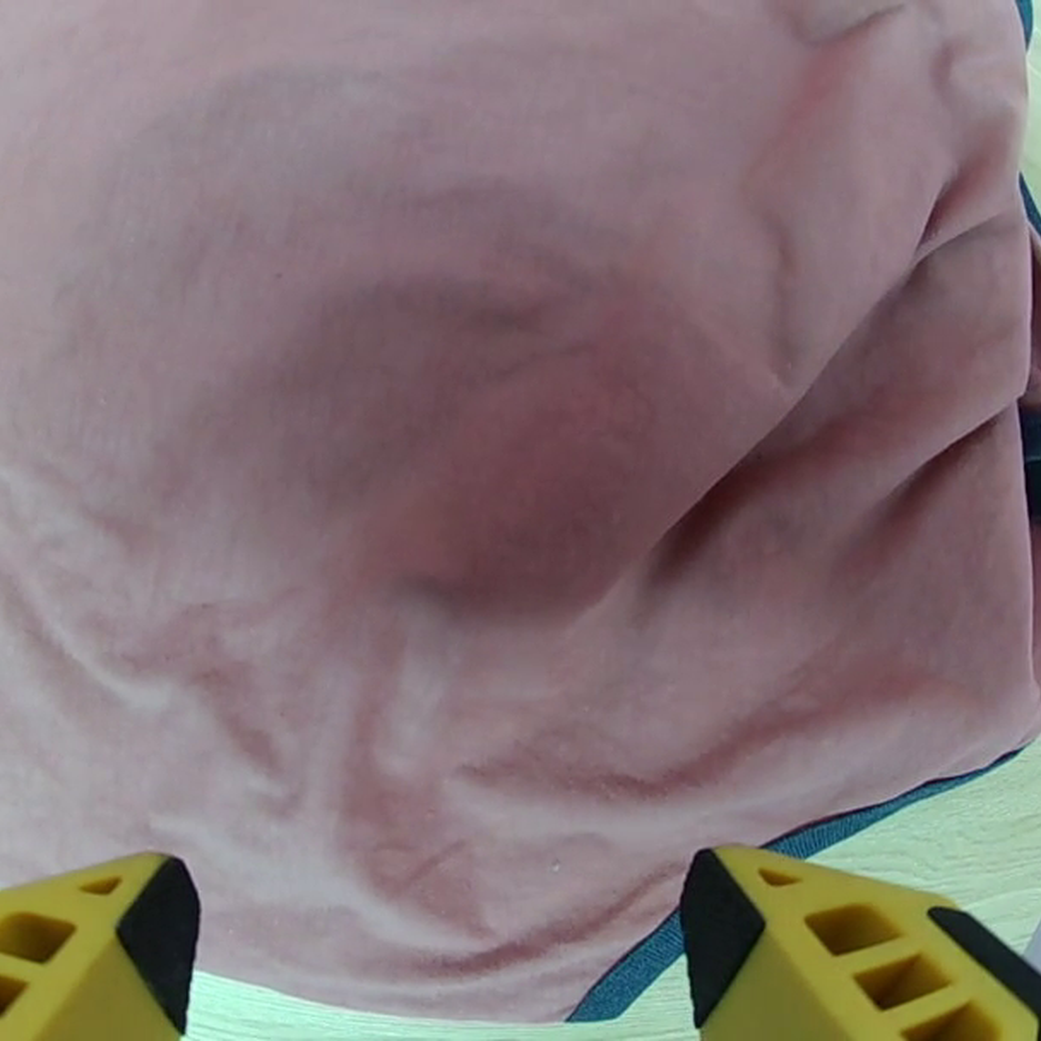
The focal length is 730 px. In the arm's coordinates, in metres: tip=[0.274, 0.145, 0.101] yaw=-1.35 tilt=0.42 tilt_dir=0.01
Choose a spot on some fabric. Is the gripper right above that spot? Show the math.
Fabric: pixel (404, 464)
Going straight down, the gripper lands at: (405, 703)
Offset right in the picture ≈ 0.000 m
Offset up in the picture ≈ 0.060 m
Picture right, in the arm's axes = (cos(yaw), sin(yaw)) = (cos(-1.35), sin(-1.35)) = (0.219, -0.976)
Picture up, in the arm's axes = (-sin(yaw), cos(yaw)) = (0.976, 0.219)
Move = offset right × picture right + offset up × picture up = 0.000 × (0.219, -0.976) + 0.060 × (0.976, 0.219) = (0.059, 0.013) m
New position = tip + move = (0.274, 0.145) + (0.059, 0.013) = (0.333, 0.158) m
Distance to move = √(0.059² + 0.013²) = 0.060 m
Lined up (within 0.02 m)? 0.060 ≥ 0.02, so no
